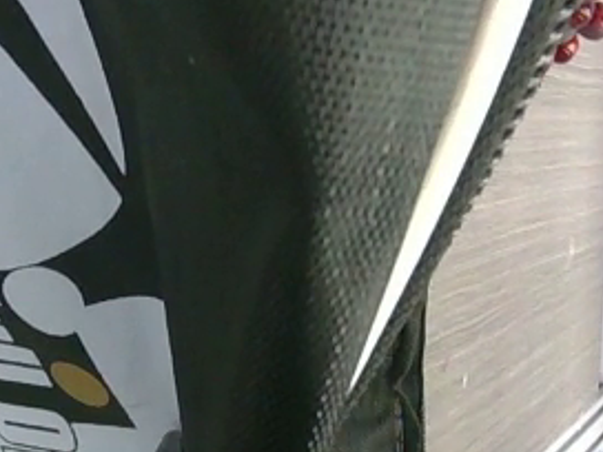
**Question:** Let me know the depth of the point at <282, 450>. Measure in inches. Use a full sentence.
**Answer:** Measured from the camera, the point at <282, 450> is 3.6 inches away.

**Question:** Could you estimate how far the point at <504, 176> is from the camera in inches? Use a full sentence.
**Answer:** The range from the camera to the point at <504, 176> is 22.4 inches.

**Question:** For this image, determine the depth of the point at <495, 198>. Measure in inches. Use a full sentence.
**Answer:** Seen from the camera, the point at <495, 198> lies at a depth of 22.0 inches.

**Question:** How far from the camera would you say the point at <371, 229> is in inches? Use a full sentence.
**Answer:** Seen from the camera, the point at <371, 229> lies at a depth of 3.4 inches.

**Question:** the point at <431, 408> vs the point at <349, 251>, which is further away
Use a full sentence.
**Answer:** Seen from the camera, of the point at <431, 408> and the point at <349, 251> the further one is the point at <431, 408>.

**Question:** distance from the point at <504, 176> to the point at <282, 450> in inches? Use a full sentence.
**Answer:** Measured in 3D, the distance from the point at <504, 176> to the point at <282, 450> is 19.6 inches.

